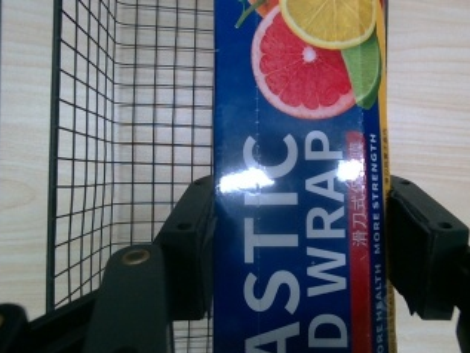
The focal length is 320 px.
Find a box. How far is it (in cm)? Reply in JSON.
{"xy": [304, 297], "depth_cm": 8.1}
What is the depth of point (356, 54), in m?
0.088
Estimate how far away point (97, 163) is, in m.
0.192
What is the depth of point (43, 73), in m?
0.206
